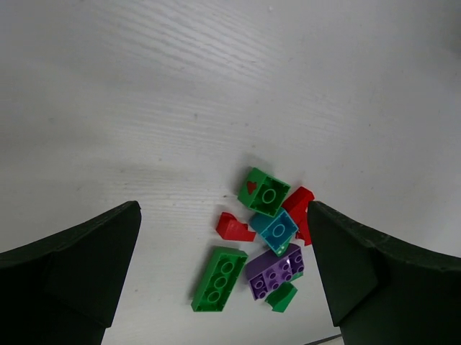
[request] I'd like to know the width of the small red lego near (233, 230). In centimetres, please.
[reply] 1.7 cm.
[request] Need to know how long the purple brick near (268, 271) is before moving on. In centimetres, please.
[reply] 6.0 cm.
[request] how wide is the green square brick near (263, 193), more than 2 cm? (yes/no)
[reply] Yes.
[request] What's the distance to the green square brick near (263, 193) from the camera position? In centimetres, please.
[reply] 23.1 cm.
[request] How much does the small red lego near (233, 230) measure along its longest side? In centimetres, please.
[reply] 3.3 cm.
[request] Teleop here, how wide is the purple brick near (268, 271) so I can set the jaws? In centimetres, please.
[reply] 3.5 cm.
